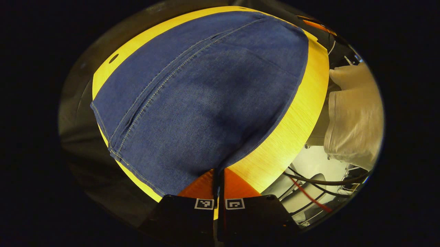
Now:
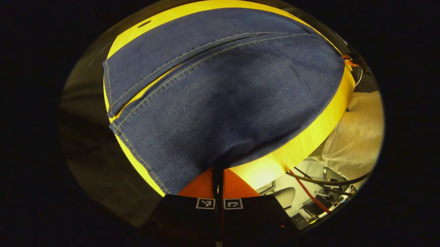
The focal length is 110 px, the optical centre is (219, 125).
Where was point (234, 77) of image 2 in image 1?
[200, 81]
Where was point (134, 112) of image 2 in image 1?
[127, 138]
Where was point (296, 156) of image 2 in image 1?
[297, 136]
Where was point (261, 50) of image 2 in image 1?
[217, 50]
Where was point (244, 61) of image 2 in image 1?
[205, 64]
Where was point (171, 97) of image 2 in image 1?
[152, 116]
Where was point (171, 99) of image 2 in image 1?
[153, 117]
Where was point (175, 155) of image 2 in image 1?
[171, 168]
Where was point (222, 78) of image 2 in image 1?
[189, 86]
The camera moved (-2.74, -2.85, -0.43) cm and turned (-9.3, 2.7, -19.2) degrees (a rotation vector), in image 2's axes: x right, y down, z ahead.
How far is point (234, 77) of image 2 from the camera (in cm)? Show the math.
Same point in image 1: (200, 81)
Lens distortion: too large to triangulate
Depth ≈ 14.4 cm
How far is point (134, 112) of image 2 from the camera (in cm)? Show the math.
Same point in image 1: (127, 138)
Lens distortion: too large to triangulate
Depth ≈ 13.8 cm
